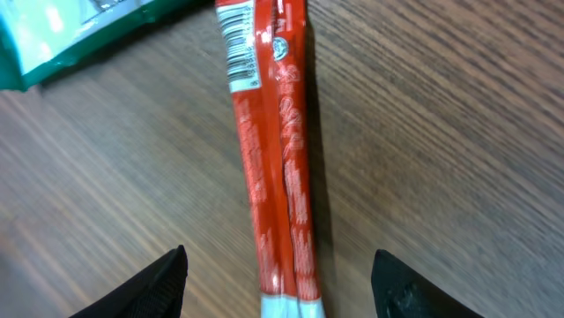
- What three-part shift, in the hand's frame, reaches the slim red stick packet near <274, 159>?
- Left 0.2 centimetres, up 2.6 centimetres, forward 2.7 centimetres.
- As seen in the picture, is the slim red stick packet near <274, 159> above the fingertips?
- Yes.
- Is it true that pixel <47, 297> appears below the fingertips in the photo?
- Yes.
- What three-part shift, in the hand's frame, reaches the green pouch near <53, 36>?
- Left 10.8 centimetres, up 6.8 centimetres, forward 7.4 centimetres.
